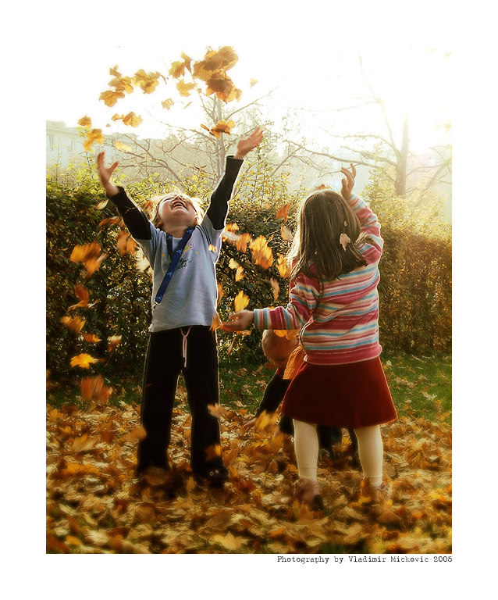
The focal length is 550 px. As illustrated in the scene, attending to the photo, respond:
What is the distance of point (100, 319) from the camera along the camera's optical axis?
479 centimetres

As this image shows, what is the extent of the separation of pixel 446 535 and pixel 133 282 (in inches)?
127

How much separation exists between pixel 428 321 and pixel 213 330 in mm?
4630

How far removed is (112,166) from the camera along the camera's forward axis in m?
2.67

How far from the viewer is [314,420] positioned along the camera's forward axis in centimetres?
254

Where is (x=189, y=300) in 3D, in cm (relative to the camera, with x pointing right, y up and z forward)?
(-30, 0, 274)

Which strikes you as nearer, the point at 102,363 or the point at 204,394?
the point at 204,394

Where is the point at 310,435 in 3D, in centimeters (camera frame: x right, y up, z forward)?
(28, -63, 258)

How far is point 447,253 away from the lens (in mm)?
6949

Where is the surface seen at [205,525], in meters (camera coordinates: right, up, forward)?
(-0.20, -1.06, 2.61)

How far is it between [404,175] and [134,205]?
8.34 m

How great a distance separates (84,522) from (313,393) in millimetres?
1296

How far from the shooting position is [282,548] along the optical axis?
2559 mm

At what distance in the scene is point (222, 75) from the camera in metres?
3.07

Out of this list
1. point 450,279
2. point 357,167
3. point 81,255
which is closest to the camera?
point 81,255

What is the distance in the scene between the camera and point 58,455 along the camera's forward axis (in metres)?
3.50

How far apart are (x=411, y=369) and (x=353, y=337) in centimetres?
371

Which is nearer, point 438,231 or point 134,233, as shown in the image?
point 134,233

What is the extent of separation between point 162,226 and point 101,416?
1933 millimetres

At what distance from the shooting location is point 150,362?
2822 mm

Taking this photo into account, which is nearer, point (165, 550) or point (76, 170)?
point (165, 550)

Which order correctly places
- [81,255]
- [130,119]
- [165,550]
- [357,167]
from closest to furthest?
[165,550], [130,119], [81,255], [357,167]

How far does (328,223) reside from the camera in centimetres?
261
